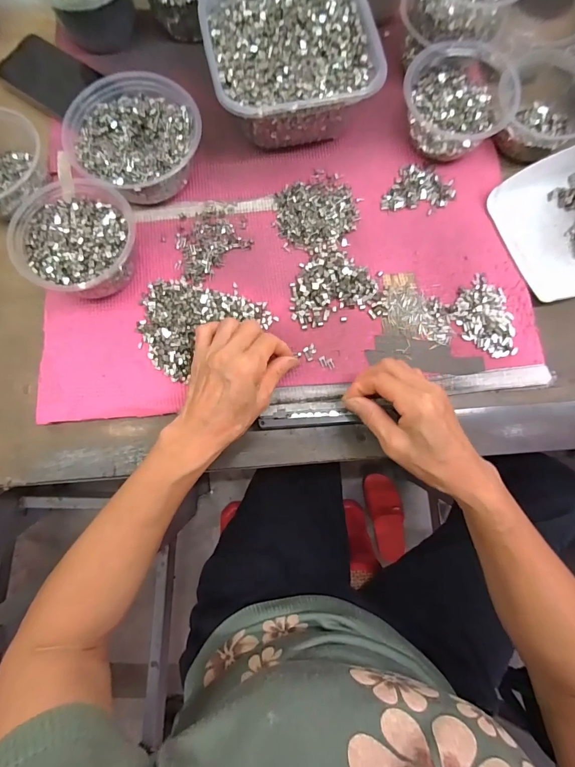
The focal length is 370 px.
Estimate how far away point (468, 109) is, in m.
0.385
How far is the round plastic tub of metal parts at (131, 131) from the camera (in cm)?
40.4
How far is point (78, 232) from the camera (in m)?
0.343
